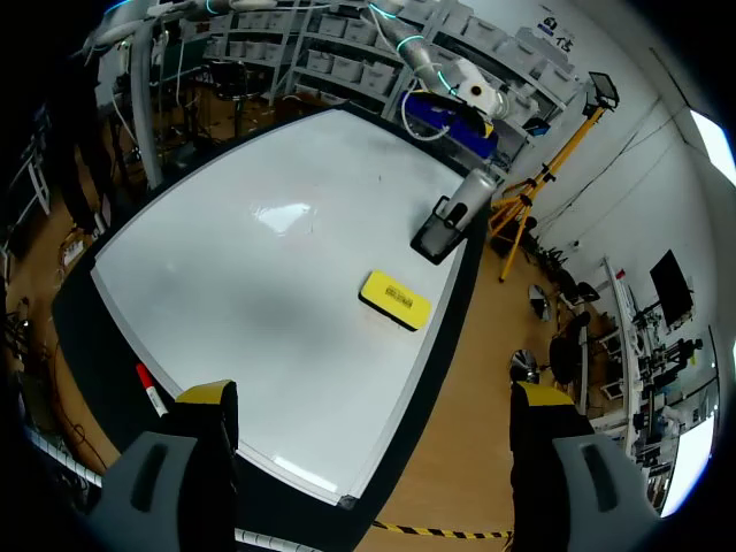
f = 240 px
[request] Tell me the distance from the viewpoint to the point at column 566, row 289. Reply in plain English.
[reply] The point at column 566, row 289 sits about 152.4 centimetres away.
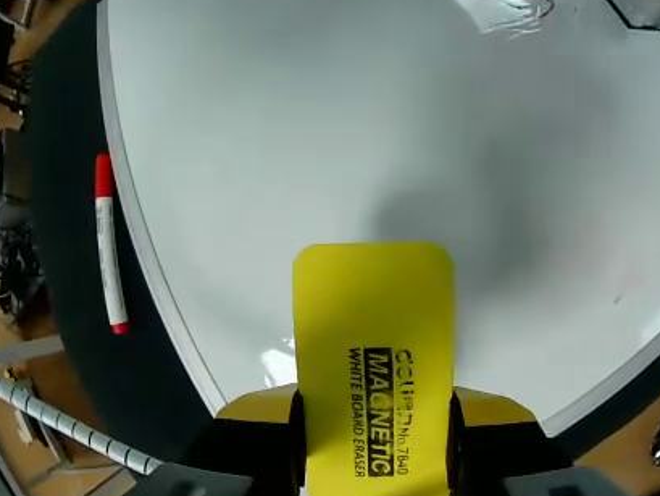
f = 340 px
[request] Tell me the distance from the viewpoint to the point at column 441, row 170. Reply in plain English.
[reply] The point at column 441, row 170 sits about 18.5 centimetres away.
